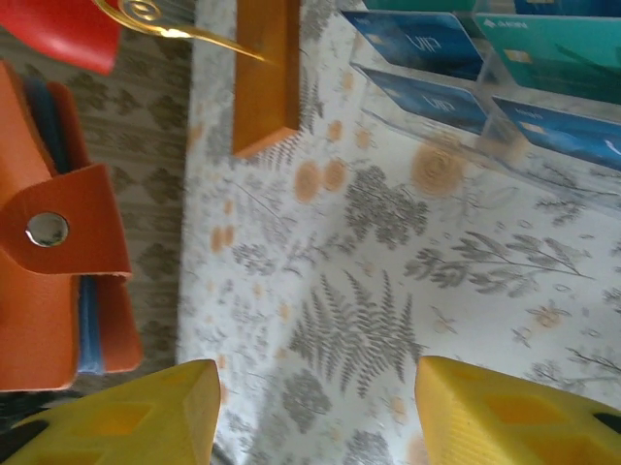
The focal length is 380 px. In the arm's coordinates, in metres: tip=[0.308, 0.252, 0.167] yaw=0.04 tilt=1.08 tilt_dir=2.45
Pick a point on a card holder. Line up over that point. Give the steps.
Card holder: at (49, 281)
Spot straight below the gripper: (572, 337)
Error right in the picture ~ -0.056 m
Error up in the picture ~ 0.025 m
Picture right, in the arm's axes = (cos(yaw), sin(yaw)) = (cos(0.04), sin(0.04)) = (0.999, 0.040)
Picture up, in the arm's axes = (-sin(yaw), cos(yaw)) = (-0.040, 0.999)
Move = error right * picture right + error up * picture up = -0.056 * (0.999, 0.040) + 0.025 * (-0.040, 0.999) = (-0.057, 0.023) m
Target = tip + move = (0.308, 0.252) + (-0.057, 0.023) = (0.251, 0.275) m
Length of the move = sqrt((-0.057)**2 + 0.023**2) = 0.061 m
Lined up already (within 0.02 m)? 0.061 >= 0.02, so no
